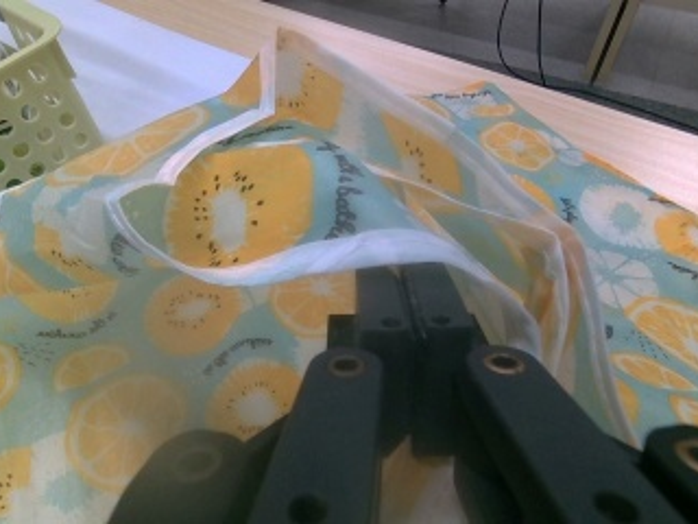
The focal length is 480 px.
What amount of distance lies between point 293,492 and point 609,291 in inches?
8.55

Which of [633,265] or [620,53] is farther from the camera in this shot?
[620,53]

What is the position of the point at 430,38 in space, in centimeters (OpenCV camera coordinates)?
(25.7, -70.2, 147.9)

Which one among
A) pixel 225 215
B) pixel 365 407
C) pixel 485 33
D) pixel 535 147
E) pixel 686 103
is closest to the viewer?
pixel 365 407

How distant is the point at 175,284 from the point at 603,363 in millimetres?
140

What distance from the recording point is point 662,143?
308mm

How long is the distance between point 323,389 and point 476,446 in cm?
2.4

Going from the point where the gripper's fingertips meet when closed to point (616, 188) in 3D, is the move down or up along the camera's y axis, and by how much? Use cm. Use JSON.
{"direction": "up", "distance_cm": 4.7}

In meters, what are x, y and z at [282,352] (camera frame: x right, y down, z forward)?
(-0.022, 0.030, 0.156)

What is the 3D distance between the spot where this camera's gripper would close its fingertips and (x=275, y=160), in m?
0.06

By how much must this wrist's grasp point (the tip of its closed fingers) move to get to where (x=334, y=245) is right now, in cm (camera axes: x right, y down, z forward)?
(-1.3, -1.0, 0.5)

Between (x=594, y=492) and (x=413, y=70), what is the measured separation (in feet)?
1.18

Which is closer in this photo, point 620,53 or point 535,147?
point 535,147

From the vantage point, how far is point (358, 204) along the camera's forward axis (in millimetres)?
127

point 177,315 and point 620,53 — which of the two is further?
point 620,53

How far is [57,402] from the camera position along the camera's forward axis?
0.497 ft

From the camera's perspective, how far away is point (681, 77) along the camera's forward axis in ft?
4.26

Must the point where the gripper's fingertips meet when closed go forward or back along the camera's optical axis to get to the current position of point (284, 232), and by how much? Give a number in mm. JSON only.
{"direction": "forward", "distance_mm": 24}

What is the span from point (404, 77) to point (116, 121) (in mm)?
209

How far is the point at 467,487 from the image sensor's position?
69mm

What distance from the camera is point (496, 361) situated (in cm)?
7.3

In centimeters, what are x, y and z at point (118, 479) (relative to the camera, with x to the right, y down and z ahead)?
(-6.7, 6.3, 13.8)

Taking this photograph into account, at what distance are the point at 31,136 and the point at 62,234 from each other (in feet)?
0.47

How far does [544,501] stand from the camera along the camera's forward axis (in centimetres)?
4.9

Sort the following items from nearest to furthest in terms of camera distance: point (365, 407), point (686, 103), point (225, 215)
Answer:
point (365, 407)
point (225, 215)
point (686, 103)

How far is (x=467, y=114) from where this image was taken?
31.2 cm

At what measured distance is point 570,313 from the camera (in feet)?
0.50
